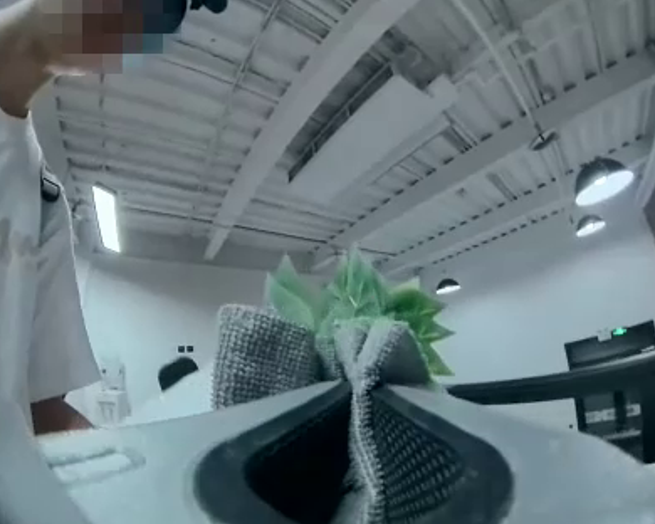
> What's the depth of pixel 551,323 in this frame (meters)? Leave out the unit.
3.77
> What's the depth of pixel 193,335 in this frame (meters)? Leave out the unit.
3.48
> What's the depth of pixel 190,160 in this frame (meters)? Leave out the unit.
2.29
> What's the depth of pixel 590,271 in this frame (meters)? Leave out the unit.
3.22
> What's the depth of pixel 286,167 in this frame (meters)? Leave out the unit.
2.53
